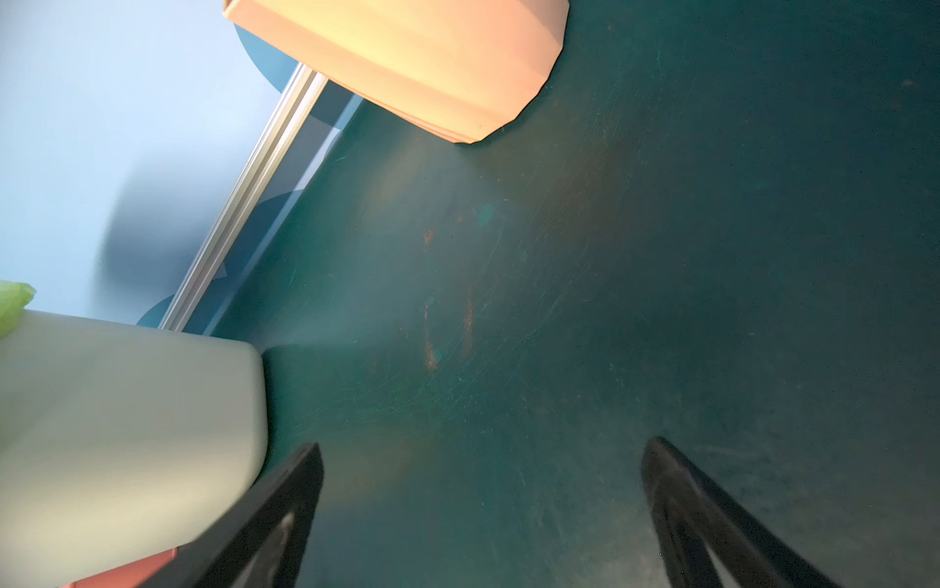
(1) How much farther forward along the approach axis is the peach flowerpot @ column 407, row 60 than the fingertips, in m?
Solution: About 0.178 m.
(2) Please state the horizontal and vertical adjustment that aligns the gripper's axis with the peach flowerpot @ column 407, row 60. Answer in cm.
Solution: It's 3.7 cm left and 10.4 cm up.
